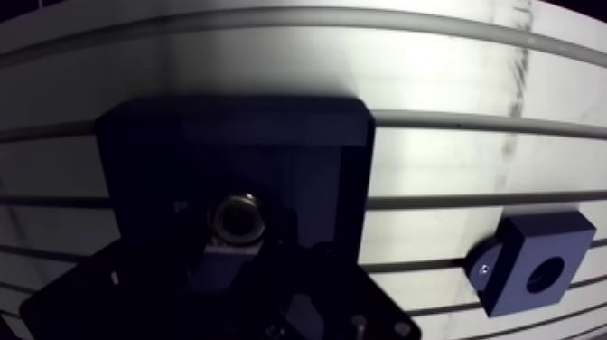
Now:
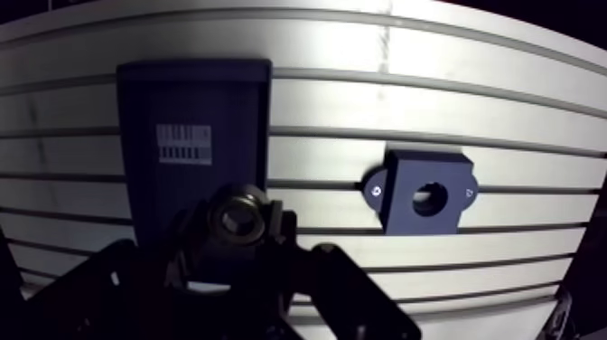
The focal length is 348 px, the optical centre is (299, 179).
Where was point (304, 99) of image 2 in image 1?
[408, 157]
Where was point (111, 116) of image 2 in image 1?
[98, 183]
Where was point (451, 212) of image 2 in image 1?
[562, 282]
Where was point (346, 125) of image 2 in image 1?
[460, 191]
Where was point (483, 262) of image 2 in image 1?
[567, 314]
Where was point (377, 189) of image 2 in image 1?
[485, 267]
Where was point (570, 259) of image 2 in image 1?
out of view
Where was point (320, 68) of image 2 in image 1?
[430, 111]
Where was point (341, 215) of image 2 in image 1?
[435, 296]
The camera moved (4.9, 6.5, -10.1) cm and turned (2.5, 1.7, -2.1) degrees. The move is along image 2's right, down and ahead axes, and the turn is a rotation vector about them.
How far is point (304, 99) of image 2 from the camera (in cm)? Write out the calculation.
In image 1: (408, 157)
Lens distortion: small
With the camera's turn undone = (408, 157) rotated by (-2.5, -1.7, 2.1) degrees = (397, 176)
Disparity in x = 397 - 304 = 93 px
Pixels from centre = 397 - 299 = 98 px
Depth = (focal length * move right - pixels from centre * move ahead) / disparity = (348 * 4.9 - 98 * (-10.1)) / 93 = (1705.2 - (-989.8)) / 93 = 2695 / 93 = 29.0 cm
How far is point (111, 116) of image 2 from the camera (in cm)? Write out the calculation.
In image 1: (98, 183)
Lens distortion: too large to triangulate
Estimated depth: about 28.4 cm
